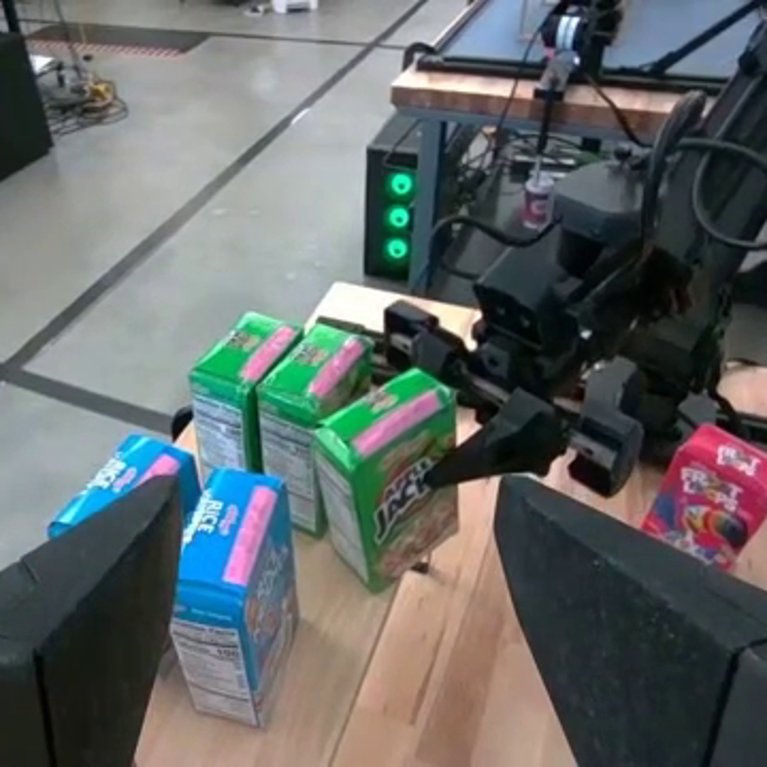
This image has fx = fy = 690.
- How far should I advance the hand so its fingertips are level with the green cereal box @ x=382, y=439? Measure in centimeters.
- The fingertips would draw even with the green cereal box @ x=382, y=439 after a forward move of 23.8 cm.
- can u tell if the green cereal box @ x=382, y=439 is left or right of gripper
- To reach the green cereal box @ x=382, y=439, the hand has to go right.
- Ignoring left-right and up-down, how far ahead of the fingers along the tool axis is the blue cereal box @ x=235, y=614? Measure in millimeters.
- In the pointing direction, the distance still to close between the jaws and the blue cereal box @ x=235, y=614 is 151 mm.
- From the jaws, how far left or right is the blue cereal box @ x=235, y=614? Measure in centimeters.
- To be in line with the blue cereal box @ x=235, y=614, the fingertips should slide 3.2 cm to the left.
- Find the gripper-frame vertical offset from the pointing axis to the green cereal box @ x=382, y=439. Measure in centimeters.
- The gripper's vertical error to the green cereal box @ x=382, y=439, expressed in its own frame, is 9.5 cm down.
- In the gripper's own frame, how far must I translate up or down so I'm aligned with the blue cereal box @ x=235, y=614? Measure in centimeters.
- The gripper's vertical error to the blue cereal box @ x=235, y=614, expressed in its own frame, is 13.8 cm down.
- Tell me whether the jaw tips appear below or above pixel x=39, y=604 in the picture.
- In the picture, the jaw tips are above pixel x=39, y=604.
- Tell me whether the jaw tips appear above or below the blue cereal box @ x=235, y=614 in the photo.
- The jaw tips appear above the blue cereal box @ x=235, y=614 in the photo.
